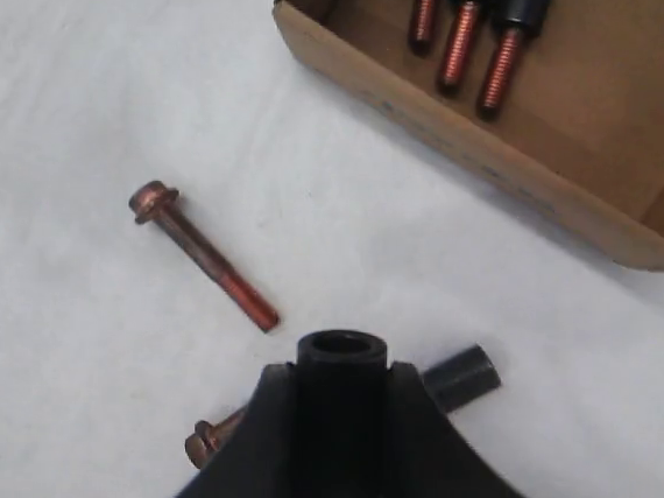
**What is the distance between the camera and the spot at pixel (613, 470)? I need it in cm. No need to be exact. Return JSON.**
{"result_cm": 22}

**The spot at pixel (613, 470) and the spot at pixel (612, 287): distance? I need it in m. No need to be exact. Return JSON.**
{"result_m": 0.07}

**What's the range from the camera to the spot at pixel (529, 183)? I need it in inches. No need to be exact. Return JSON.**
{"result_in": 7}

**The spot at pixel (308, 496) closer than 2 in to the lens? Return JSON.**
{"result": false}

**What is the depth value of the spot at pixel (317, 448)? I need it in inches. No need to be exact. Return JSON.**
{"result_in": 4}

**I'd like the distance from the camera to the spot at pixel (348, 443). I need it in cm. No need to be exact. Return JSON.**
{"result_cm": 10}

